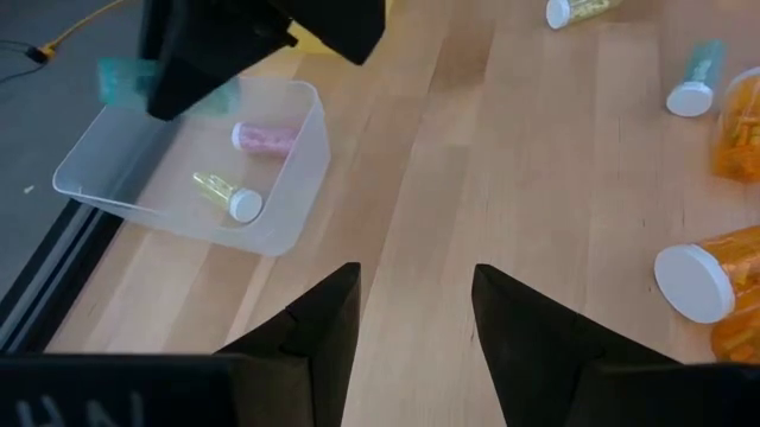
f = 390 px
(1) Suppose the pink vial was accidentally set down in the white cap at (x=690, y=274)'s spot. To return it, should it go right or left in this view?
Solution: Left.
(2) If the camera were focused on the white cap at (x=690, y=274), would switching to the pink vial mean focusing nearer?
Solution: No.
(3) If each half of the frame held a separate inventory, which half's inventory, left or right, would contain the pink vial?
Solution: Left.
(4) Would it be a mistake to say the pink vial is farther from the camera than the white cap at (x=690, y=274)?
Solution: No.
